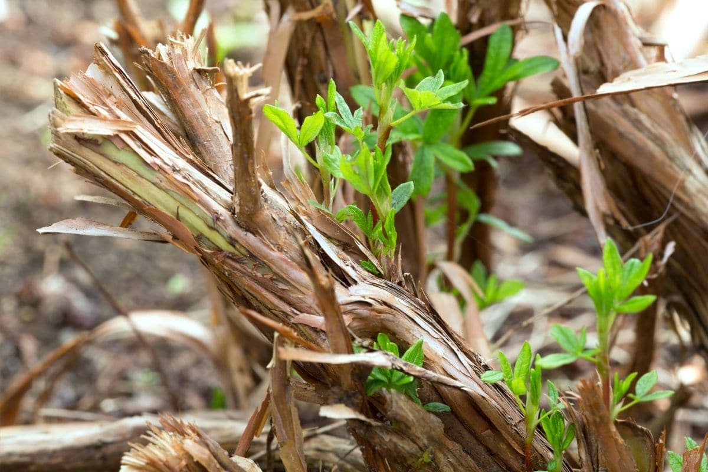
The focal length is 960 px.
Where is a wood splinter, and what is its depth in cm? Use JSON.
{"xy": [243, 137], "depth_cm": 22.7}
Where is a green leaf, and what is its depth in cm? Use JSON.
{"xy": [495, 59], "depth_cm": 33.1}
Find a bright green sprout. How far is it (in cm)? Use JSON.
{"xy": [399, 376], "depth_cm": 23.7}
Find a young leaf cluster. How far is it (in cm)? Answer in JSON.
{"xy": [361, 135], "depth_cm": 24.2}
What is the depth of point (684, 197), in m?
0.328
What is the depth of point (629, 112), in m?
0.334
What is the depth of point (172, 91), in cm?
26.4
